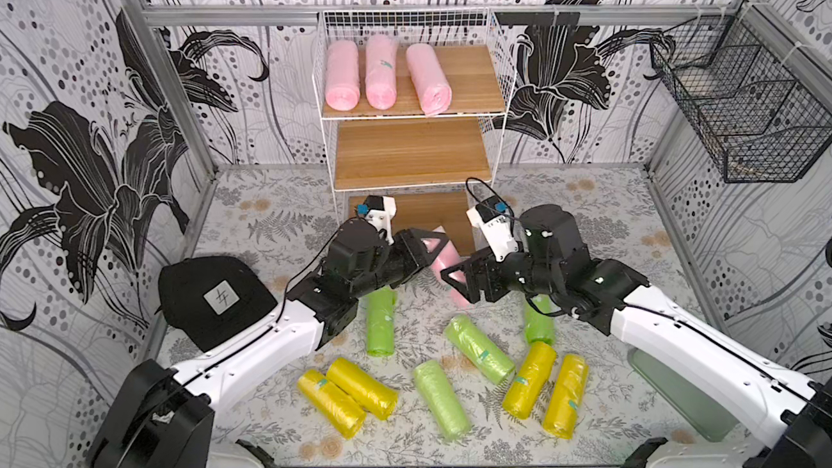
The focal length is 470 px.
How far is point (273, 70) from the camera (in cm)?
105.9
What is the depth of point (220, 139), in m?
1.206
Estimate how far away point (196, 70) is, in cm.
104.8
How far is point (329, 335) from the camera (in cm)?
62.4
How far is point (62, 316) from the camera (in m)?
0.763
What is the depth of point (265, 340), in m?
0.529
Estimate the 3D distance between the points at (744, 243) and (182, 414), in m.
1.047
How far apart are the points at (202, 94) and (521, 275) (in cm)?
85.5
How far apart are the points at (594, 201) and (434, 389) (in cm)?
63.2
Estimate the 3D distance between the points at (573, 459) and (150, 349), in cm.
84.8
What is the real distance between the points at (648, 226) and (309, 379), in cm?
83.8
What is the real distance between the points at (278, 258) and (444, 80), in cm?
57.5
